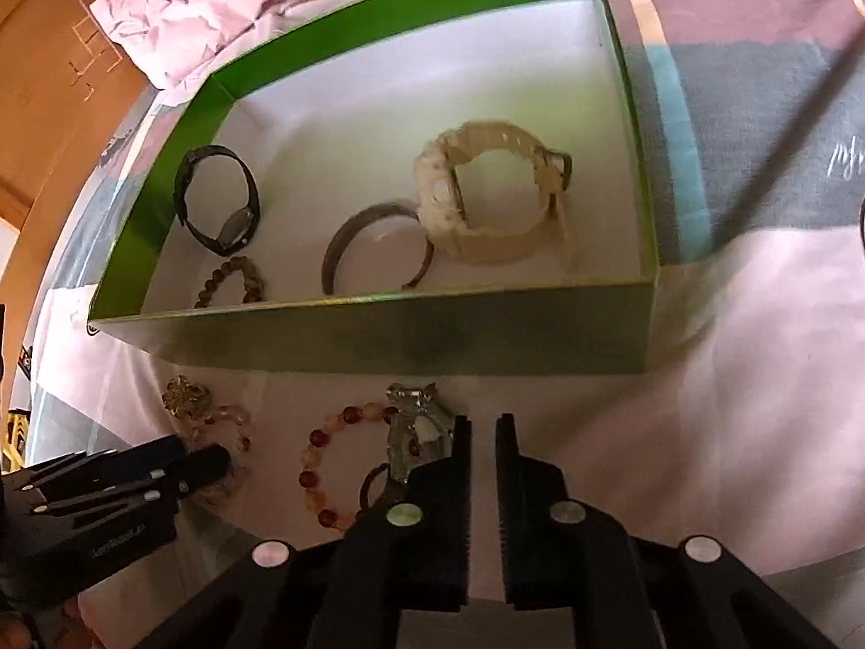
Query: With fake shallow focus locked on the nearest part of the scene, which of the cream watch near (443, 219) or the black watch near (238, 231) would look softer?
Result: The black watch.
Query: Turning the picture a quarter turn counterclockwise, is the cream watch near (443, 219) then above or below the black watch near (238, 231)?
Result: Above.
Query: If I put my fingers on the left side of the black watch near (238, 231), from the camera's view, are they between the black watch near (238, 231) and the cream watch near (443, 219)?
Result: No.
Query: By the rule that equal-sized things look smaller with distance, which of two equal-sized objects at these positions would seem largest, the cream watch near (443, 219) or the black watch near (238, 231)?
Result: The cream watch.
